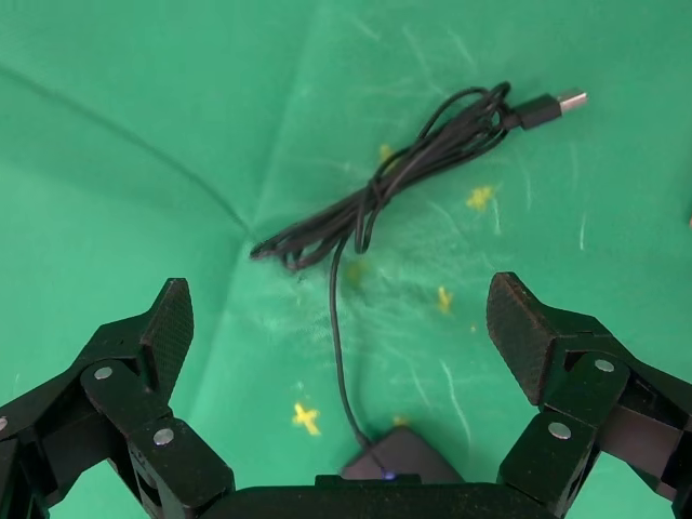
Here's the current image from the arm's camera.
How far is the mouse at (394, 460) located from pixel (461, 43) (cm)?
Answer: 22.8
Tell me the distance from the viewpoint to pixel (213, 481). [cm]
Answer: 7.1
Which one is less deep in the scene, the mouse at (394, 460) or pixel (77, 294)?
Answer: pixel (77, 294)
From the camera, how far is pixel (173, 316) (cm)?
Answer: 12.7
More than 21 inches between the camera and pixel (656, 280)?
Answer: no
